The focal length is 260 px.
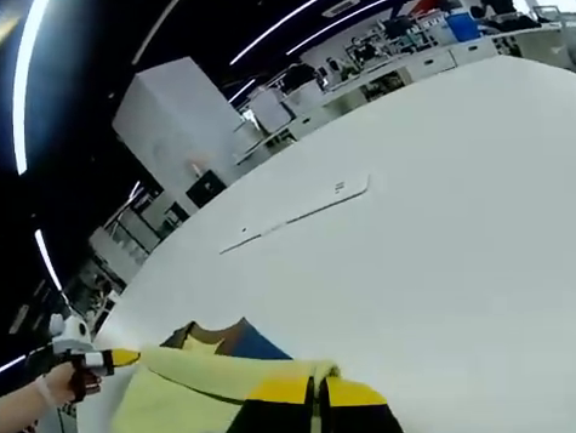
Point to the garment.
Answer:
(183, 400)

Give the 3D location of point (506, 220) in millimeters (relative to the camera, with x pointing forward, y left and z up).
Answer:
(125, -144, 4)

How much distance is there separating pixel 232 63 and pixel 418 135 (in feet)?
17.178

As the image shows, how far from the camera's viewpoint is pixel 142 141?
109.30 inches

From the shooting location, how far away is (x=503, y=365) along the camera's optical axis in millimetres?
67

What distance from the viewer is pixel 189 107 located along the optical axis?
268.1cm

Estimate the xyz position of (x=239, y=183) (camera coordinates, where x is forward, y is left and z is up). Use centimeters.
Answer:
(105.0, 20.2, 13.9)

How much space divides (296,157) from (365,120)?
224 mm

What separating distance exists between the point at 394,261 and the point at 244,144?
2.574 metres

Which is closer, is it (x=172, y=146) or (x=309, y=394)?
(x=309, y=394)

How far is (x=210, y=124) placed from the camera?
9.283 ft

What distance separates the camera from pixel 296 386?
0.279 ft

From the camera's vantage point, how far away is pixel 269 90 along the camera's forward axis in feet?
7.125

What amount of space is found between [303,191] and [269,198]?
0.122m

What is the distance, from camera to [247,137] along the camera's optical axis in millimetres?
2503

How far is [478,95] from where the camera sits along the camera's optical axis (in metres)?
0.316

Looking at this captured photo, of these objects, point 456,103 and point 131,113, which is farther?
point 131,113

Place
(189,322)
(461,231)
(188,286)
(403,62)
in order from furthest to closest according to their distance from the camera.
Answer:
(403,62) > (188,286) > (189,322) > (461,231)
